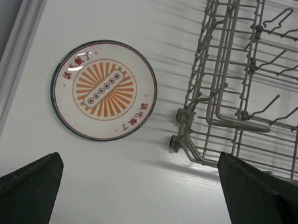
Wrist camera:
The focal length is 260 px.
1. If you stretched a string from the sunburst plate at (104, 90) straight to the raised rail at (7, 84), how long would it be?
About 18.9 centimeters, straight-line.
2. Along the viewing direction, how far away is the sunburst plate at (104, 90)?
51.1 centimeters, roughly.
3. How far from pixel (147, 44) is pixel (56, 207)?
About 35.9 centimeters, straight-line.
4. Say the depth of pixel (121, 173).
Around 48.4 centimeters.
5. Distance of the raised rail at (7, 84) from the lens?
Roughly 51.2 centimeters.
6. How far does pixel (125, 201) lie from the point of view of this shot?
I'd say 47.3 centimeters.
